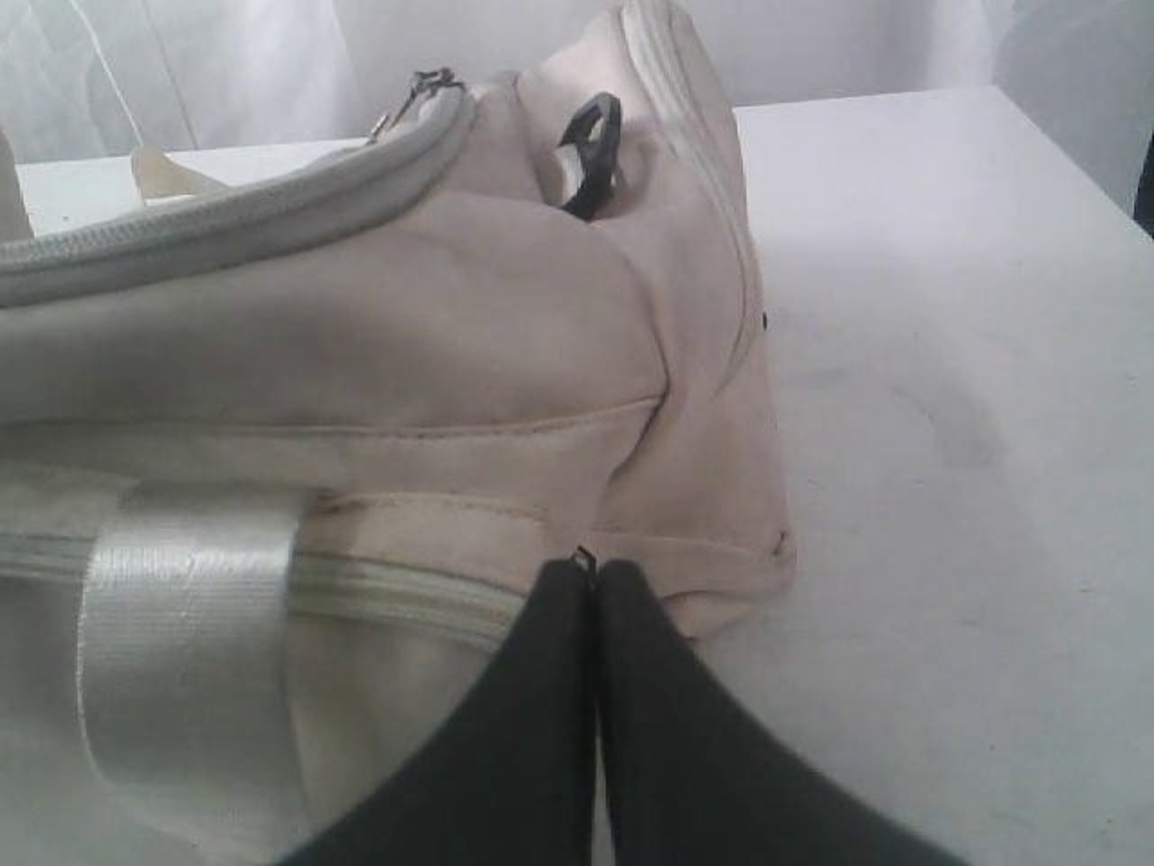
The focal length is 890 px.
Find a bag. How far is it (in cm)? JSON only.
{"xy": [350, 388], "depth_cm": 16.6}
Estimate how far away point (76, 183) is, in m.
0.702
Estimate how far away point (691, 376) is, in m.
0.186
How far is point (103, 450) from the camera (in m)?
0.168
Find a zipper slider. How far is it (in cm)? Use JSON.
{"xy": [426, 85], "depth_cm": 24.8}
